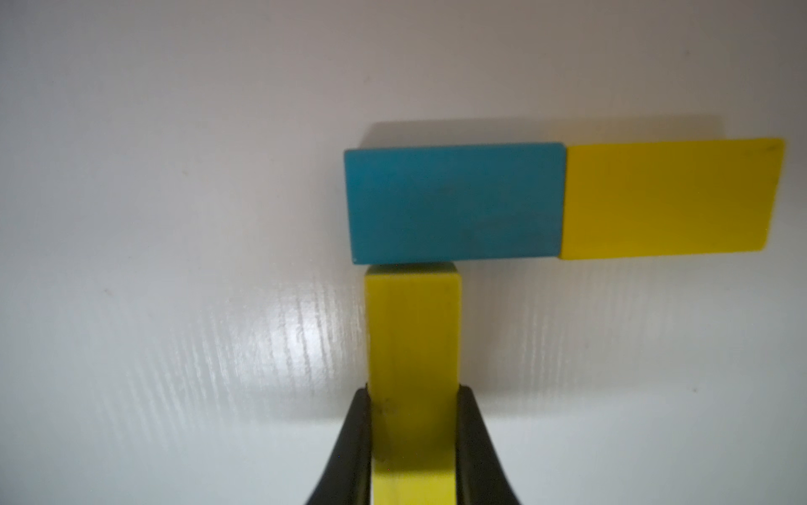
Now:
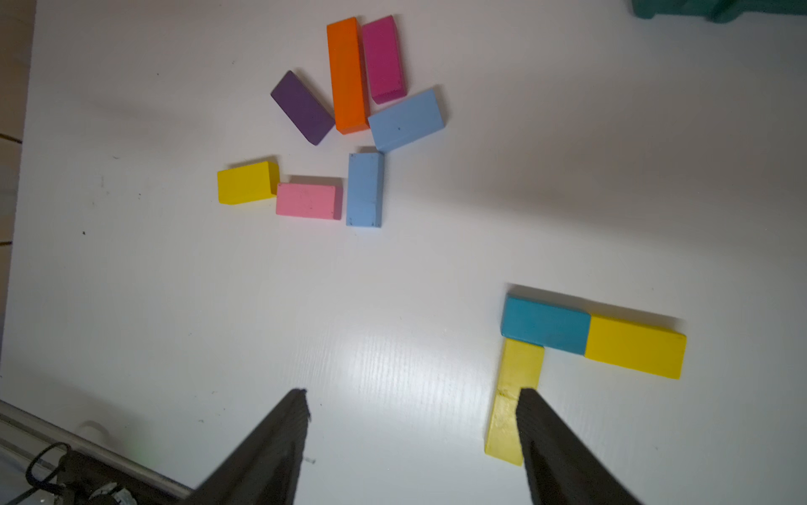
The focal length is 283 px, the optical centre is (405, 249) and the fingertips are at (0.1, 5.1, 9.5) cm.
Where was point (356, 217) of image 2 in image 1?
out of view
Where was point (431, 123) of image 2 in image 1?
out of view
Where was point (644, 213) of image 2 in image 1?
out of view
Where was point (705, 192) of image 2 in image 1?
out of view
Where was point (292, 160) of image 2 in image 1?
out of view
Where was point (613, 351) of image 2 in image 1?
[625, 225]
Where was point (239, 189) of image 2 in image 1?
out of view
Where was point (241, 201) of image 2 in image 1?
out of view
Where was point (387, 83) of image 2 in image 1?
out of view
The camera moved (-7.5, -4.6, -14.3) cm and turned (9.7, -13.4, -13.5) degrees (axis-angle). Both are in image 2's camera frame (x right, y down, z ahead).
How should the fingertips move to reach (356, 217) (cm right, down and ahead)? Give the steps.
In image 1: out of view, so can't triangulate
Depth by eye ≈ 24.7 cm
Right of the camera ≈ -4.3 cm
Down from the camera ≈ -2.6 cm
Offset = (right, down, depth) - fingertips = (-4.3, -2.6, 24.7) - (0.1, 5.1, 9.5) = (-4.4, -7.7, 15.2) cm
Between the fingers? no
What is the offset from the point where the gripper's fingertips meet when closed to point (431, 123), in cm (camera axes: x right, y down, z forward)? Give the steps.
In image 1: out of view, so can't triangulate
Depth by eye ≈ 23.7 cm
Right of the camera ≈ 2.1 cm
Down from the camera ≈ -9.9 cm
Offset = (right, down, depth) - fingertips = (2.1, -9.9, 23.7) - (0.1, 5.1, 9.5) = (2.0, -15.0, 14.2) cm
Between the fingers? no
